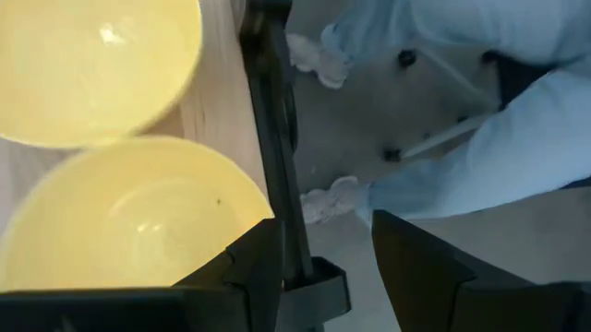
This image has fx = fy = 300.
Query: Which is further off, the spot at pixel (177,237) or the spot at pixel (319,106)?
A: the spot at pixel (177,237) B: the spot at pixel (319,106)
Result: B
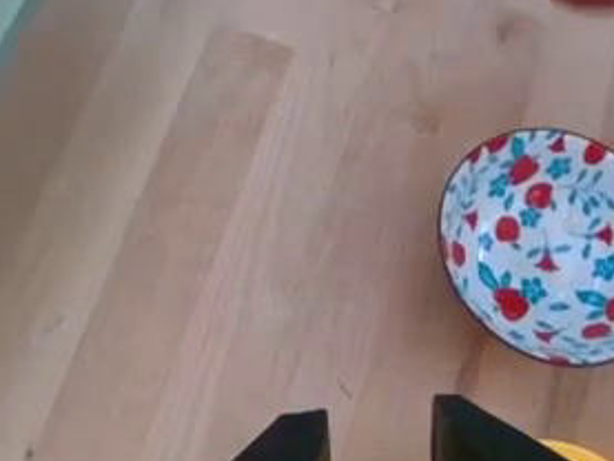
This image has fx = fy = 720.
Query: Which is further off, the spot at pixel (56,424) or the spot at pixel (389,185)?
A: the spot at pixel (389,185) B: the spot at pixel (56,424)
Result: A
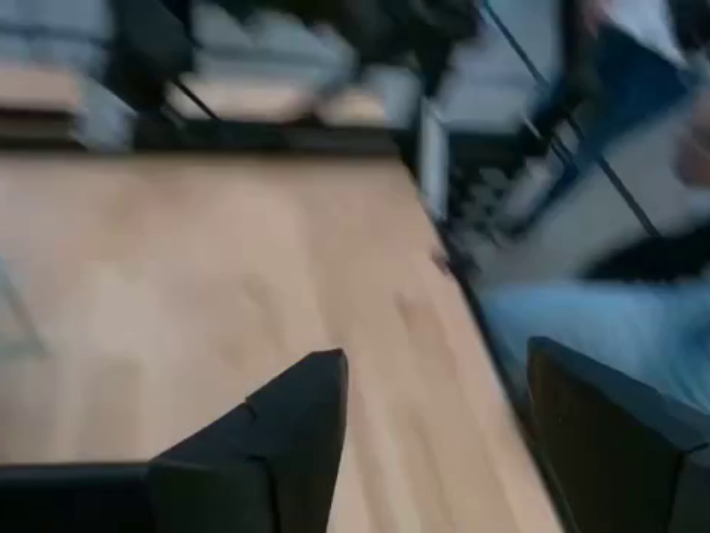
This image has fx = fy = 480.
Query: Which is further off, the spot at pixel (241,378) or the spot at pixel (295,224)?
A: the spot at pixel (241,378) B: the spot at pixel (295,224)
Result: B
